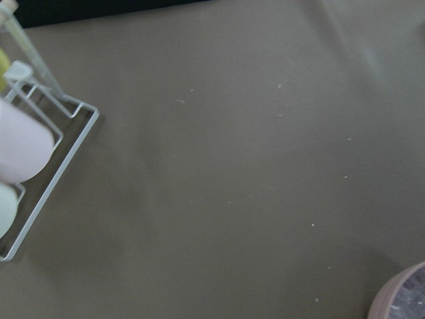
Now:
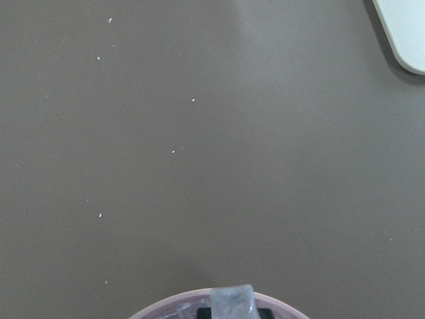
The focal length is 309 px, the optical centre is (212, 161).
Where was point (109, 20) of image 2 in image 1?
[276, 86]
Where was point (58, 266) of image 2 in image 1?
[297, 260]
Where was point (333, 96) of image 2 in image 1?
out of view
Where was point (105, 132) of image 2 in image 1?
[298, 168]
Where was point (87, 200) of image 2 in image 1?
[302, 215]
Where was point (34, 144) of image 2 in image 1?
[256, 181]
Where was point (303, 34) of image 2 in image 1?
[405, 83]
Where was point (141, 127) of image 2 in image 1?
[320, 162]
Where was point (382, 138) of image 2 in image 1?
out of view
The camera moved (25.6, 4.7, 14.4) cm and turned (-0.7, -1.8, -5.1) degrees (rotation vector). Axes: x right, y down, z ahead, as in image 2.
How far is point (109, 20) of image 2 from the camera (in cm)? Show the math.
Match in image 1: (276, 86)
Lens distortion: small
Corrected for the turn = (276, 86) rotated by (0.7, 1.8, 5.1) degrees = (293, 88)
Shift in x = 293 - 109 = 184 px
Pixels from centre = 293 - 212 = 81 px
Depth = (focal length × move right - pixels from centre × move ahead) / shift = (309 × 25.6 - 81 × 14.4) / 184 = (7910.4 - 1166.4) / 184 = 6744 / 184 = 36.7 cm
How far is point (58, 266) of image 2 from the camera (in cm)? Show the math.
Match in image 1: (297, 260)
Lens distortion: small
Corrected for the turn = (297, 260) rotated by (0.7, 1.8, 5.1) degrees = (298, 264)
Shift in x = 298 - 58 = 240 px
Pixels from centre = 298 - 212 = 86 px
Depth = (focal length × move right - pixels from centre × move ahead) / shift = (309 × 25.6 - 86 × 14.4) / 240 = (7910.4 - 1238.4) / 240 = 6672 / 240 = 27.8 cm
